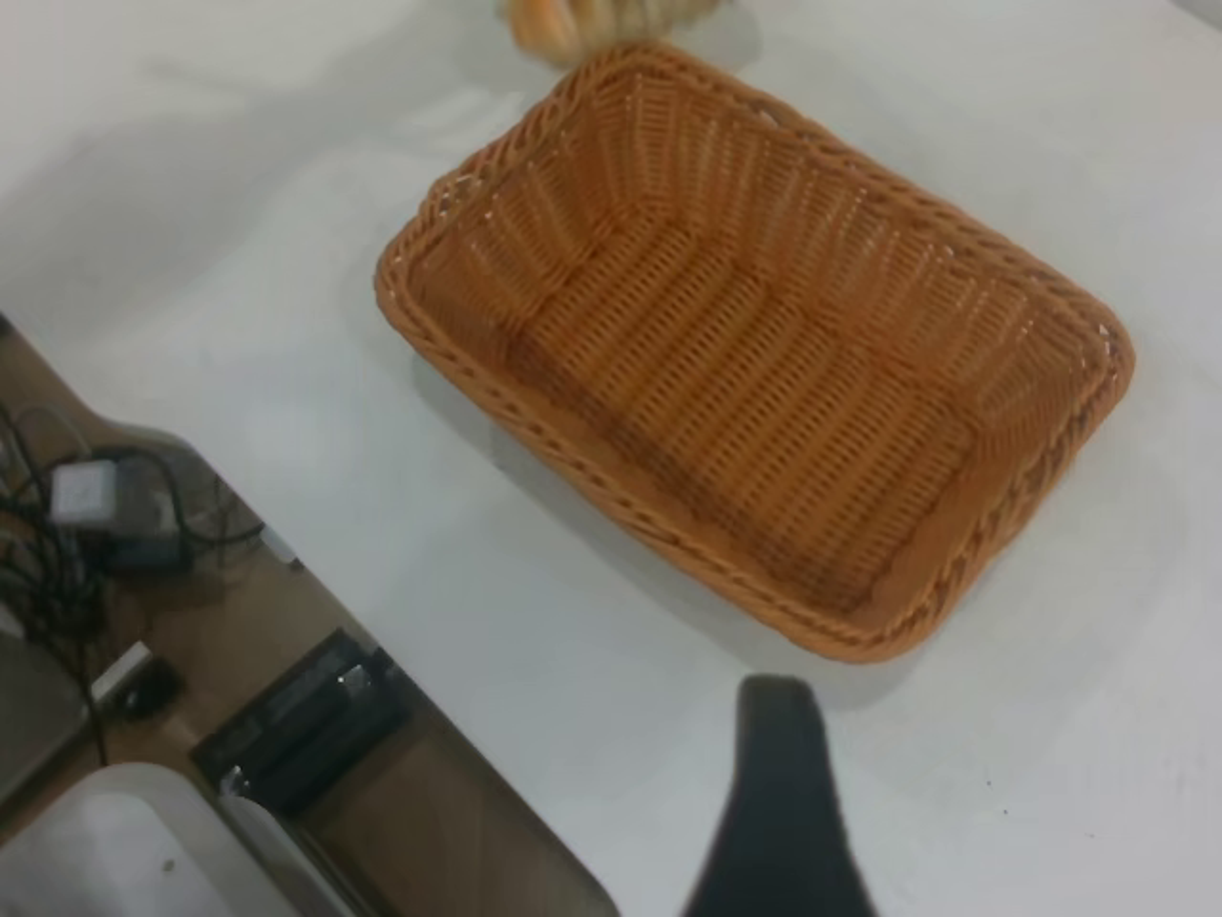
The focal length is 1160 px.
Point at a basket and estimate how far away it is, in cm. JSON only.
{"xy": [791, 367], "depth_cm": 59.0}
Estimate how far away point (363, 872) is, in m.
1.378
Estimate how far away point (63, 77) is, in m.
0.710
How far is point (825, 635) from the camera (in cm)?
45.3
